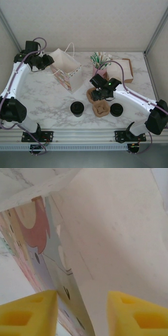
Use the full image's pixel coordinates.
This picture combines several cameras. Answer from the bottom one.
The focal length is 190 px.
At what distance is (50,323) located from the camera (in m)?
0.079

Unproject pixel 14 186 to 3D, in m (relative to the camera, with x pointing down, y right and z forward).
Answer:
(-0.106, -0.113, 0.297)

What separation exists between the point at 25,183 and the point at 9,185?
2.7cm

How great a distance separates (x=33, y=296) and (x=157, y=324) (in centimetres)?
5.1

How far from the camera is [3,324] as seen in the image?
0.068 metres

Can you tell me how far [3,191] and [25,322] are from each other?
0.271 meters

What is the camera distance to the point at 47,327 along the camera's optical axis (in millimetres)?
73

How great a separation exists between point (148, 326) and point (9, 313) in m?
0.053

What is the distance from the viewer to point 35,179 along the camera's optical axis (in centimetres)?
31.4

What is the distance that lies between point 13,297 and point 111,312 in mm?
274

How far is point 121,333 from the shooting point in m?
0.065

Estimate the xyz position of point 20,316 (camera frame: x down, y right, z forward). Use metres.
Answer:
(0.024, -0.024, 0.072)

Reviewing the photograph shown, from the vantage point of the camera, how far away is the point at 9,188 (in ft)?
0.960

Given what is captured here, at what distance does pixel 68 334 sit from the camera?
0.390 m

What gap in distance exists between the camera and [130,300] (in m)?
0.081

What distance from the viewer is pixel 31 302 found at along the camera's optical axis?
7.8cm

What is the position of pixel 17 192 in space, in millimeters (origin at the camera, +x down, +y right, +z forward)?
(-97, -109, 301)
